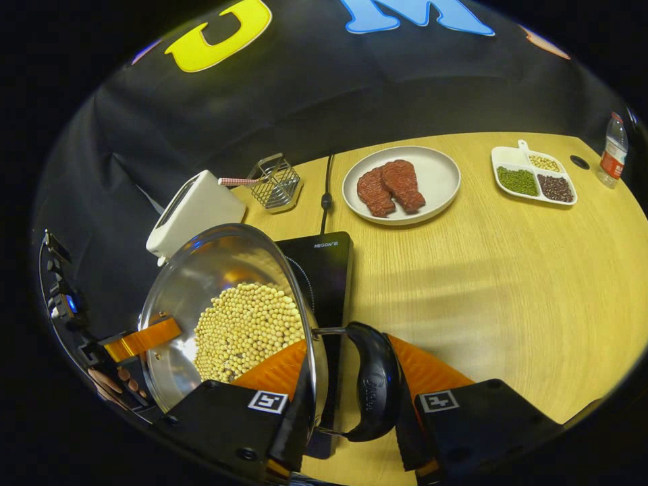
Prompt: Give me the depth of pixel (454, 258). Reply in plain English.
Response: The camera sees pixel (454, 258) at a depth of 0.246 m.

Prompt: farther from camera: pixel (455, 214) than pixel (326, 219)? Return a boolean.
Response: False

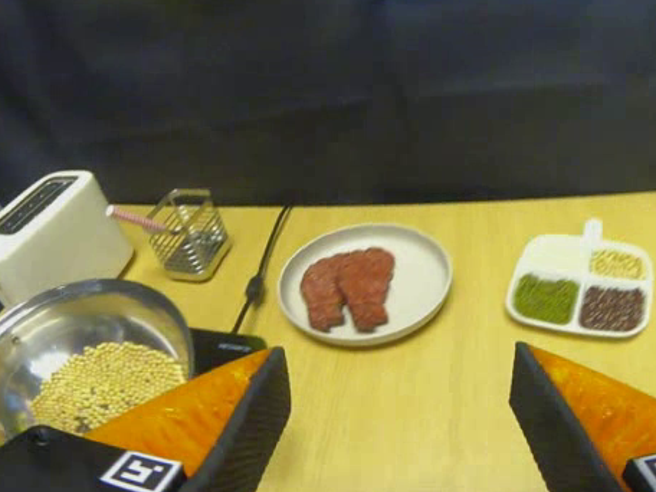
Prompt: Give me the depth of pixel (406, 30). Reply in plain English.
Response: The camera sees pixel (406, 30) at a depth of 0.525 m.

Prompt: farther from camera: pixel (321, 6) than pixel (446, 366)? Return a boolean.
Response: True

